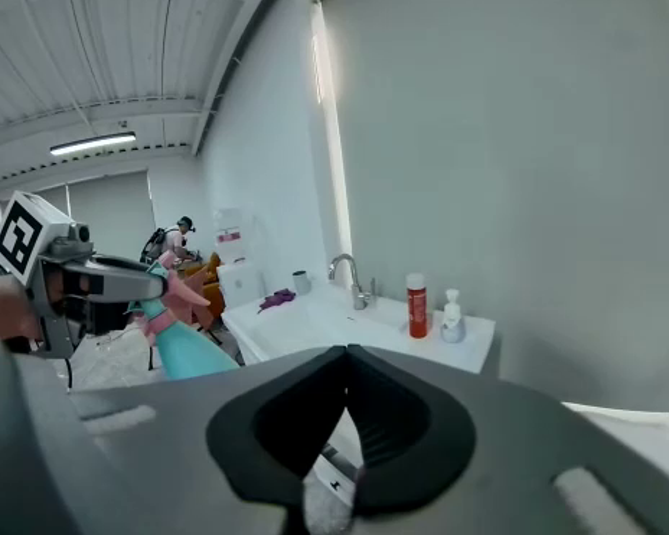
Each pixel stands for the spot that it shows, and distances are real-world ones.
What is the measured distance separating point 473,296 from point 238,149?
2.205m

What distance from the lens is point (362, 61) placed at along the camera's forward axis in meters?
0.751

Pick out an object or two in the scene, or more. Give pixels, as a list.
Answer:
- bottle (183,352)

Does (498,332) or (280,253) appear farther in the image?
(280,253)

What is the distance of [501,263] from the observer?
0.626m

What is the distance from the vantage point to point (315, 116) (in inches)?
37.99

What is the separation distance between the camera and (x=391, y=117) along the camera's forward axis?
0.759 metres

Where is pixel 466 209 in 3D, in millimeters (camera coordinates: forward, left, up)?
(665, -461, 192)

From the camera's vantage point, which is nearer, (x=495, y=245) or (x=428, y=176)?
(x=495, y=245)

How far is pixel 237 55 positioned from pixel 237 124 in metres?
0.720

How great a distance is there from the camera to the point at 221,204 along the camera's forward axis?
2.702m

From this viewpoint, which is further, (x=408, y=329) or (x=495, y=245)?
(x=408, y=329)

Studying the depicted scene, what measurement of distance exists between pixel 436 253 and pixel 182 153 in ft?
16.361

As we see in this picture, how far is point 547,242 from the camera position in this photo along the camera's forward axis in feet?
1.627

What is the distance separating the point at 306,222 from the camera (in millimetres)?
1202

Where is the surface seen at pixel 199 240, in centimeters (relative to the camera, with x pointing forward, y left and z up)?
(414.3, 280.5, 50.6)

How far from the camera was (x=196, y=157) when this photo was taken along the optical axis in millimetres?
3745

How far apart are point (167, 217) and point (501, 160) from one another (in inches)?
198.05
